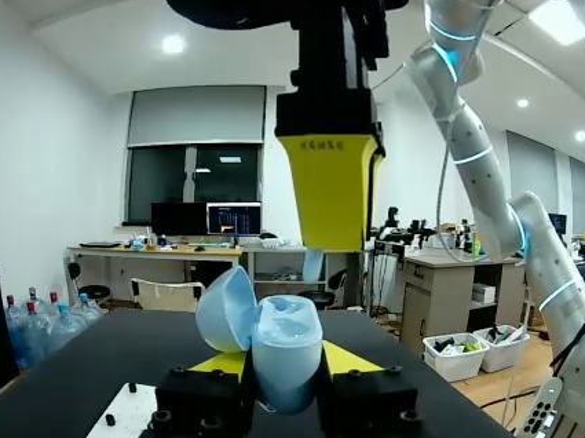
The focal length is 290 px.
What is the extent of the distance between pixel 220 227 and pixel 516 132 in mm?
4297

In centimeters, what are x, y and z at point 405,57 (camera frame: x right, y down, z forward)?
(100.0, -144.1, 214.3)

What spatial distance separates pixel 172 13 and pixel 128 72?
1.108m

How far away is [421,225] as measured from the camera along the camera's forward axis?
6.793ft

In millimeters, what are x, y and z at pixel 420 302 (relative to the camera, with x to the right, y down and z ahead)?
(867, 550, 1763)

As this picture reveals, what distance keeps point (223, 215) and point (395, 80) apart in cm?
222.0

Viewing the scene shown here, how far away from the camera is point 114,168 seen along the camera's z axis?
9.380 ft

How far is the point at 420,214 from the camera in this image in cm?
299.0

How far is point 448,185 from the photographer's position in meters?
3.043

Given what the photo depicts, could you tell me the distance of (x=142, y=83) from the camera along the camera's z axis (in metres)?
2.624

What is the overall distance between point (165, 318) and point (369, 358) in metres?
0.480

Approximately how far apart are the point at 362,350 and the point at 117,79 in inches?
128.33

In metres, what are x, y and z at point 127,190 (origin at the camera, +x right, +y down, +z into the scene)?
(-1.904, -0.349, 2.961)

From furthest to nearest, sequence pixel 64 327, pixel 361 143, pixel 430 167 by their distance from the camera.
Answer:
pixel 430 167
pixel 64 327
pixel 361 143

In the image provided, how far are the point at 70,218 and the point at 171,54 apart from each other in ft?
5.877

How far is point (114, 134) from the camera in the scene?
112.64 inches

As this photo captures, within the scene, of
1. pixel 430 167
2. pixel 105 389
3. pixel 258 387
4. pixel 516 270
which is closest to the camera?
pixel 258 387

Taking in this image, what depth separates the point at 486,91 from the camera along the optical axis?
2.381m

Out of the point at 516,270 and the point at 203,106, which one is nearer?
the point at 516,270

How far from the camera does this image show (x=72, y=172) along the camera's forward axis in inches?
85.81

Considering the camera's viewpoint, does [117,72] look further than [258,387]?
Yes

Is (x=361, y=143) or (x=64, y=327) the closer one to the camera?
(x=361, y=143)

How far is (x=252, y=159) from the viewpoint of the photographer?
314.4cm
